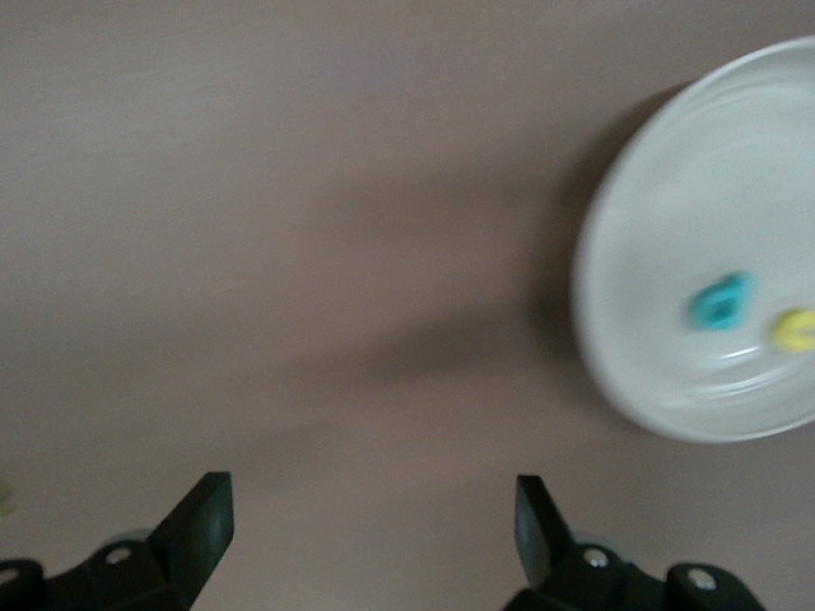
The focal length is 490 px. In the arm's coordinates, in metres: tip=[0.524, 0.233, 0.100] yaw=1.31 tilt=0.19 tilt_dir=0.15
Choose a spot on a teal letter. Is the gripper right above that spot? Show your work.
Teal letter: pixel (722, 304)
Spot straight below the gripper: (373, 363)
Offset right in the image ≈ 0.187 m
Offset up in the image ≈ 0.029 m
Image right, in the arm's axes = (cos(yaw), sin(yaw)) = (cos(1.31), sin(1.31)) = (0.258, 0.966)
Image up, in the arm's axes = (-sin(yaw), cos(yaw)) = (-0.966, 0.258)
Move = offset right × image right + offset up × image up = 0.187 × (0.258, 0.966) + 0.029 × (-0.966, 0.258) = (0.020, 0.188) m
Goal = tip + move = (0.524, 0.233) + (0.020, 0.188) = (0.544, 0.421) m
Length of the move = √(0.020² + 0.188²) = 0.189 m
Lined up (within 0.02 m)? 0.189 ≥ 0.02, so no
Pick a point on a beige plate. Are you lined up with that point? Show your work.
Beige plate: pixel (675, 217)
Spot straight below the gripper: (373, 363)
Offset right in the image ≈ 0.153 m
Offset up in the image ≈ 0.076 m
Image right, in the arm's axes = (cos(yaw), sin(yaw)) = (cos(1.31), sin(1.31)) = (0.258, 0.966)
Image up, in the arm's axes = (-sin(yaw), cos(yaw)) = (-0.966, 0.258)
Move = offset right × image right + offset up × image up = 0.153 × (0.258, 0.966) + 0.076 × (-0.966, 0.258) = (-0.034, 0.167) m
Goal = tip + move = (0.524, 0.233) + (-0.034, 0.167) = (0.490, 0.400) m
Length of the move = √((-0.034)² + 0.167²) = 0.170 m
Lined up (within 0.02 m)? 0.170 ≥ 0.02, so no
